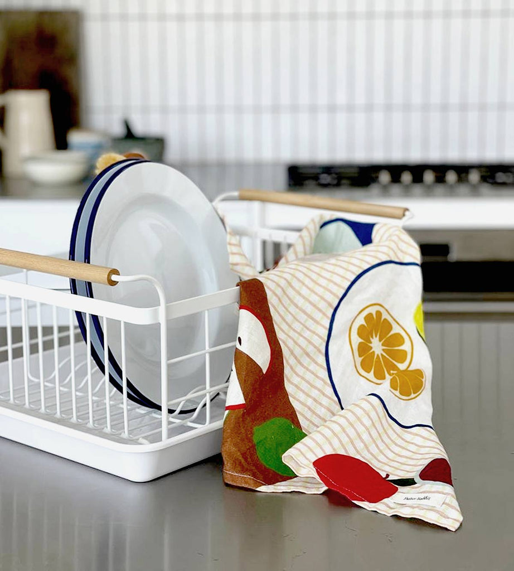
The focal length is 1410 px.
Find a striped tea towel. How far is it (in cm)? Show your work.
Location: (336, 375)
Edge pixels: (311, 222), (361, 505)
Size in the image = sqrt((361 - 311)**2 + (505 - 222)**2) = 287 px
Real size ~ 28.6 cm
Distance from the camera = focal length * real size / size in the image = 1410 * 28.6 / 287 = 140.5 cm
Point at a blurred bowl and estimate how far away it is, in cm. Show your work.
Location: (56, 167)
Edge pixels: (23, 169), (89, 165)
Size in the image = sqrt((89 - 23)**2 + (169 - 165)**2) = 66 px
Real size ~ 14.0 cm
Distance from the camera = focal length * real size / size in the image = 1410 * 14.0 / 66 = 299.1 cm
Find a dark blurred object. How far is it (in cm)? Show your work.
Location: (139, 145)
Edge pixels: (113, 139), (163, 150)
Size in the image = sqrt((163 - 113)**2 + (150 - 139)**2) = 51 px
Real size ~ 11.4 cm
Distance from the camera = focal length * real size / size in the image = 1410 * 11.4 / 51 = 315.2 cm
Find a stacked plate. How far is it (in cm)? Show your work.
Location: (165, 253)
Edge pixels: (133, 159), (181, 411)
Size in the image = sqrt((181 - 133)**2 + (411 - 159)**2) = 257 px
Real size ~ 27.3 cm
Distance from the camera = focal length * real size / size in the image = 1410 * 27.3 / 257 = 149.8 cm
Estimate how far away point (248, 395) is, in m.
1.357
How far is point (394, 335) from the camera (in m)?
1.489
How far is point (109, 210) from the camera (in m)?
1.461
